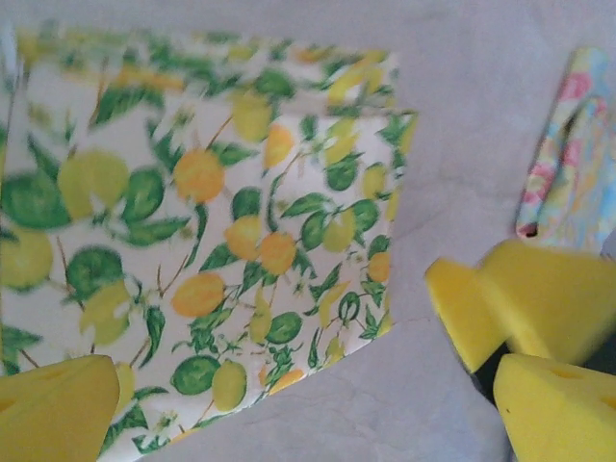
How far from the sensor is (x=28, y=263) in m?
0.125

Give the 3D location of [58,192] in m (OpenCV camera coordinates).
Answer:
(-0.081, -0.013, 0.125)

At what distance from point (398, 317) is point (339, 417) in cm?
9.1

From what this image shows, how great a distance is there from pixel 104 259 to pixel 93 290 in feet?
0.040

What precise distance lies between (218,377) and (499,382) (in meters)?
0.127

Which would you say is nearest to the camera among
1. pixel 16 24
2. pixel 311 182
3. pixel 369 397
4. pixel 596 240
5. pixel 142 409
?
pixel 16 24

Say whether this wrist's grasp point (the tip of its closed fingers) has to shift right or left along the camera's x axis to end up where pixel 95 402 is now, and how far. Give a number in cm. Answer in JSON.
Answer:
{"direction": "left", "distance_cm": 4.8}

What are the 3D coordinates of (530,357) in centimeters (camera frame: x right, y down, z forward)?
(5.2, 2.9, 8.6)

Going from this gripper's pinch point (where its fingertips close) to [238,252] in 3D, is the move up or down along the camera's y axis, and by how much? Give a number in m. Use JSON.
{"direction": "up", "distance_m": 0.026}

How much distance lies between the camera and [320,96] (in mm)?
176

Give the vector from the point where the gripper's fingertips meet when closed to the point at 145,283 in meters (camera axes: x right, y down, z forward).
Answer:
(-0.064, -0.014, 0.060)

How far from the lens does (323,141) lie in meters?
0.181

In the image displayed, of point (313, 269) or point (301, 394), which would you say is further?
point (301, 394)

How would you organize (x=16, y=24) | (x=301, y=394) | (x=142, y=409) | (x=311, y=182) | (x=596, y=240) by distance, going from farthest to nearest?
(x=596, y=240) → (x=301, y=394) → (x=311, y=182) → (x=142, y=409) → (x=16, y=24)

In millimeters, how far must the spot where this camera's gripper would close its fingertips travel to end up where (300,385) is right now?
177

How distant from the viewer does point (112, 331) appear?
14.7 centimetres

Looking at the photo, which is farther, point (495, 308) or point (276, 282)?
point (276, 282)

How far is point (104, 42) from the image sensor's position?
0.137m

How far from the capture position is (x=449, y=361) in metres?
0.380

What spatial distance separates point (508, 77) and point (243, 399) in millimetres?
319

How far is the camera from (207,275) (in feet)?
0.551

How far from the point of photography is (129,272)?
0.148 meters

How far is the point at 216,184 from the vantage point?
160mm

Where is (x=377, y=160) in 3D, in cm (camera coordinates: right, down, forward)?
(4.1, -3.9, 20.4)

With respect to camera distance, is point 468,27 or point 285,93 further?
point 468,27

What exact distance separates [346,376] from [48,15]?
0.883 feet
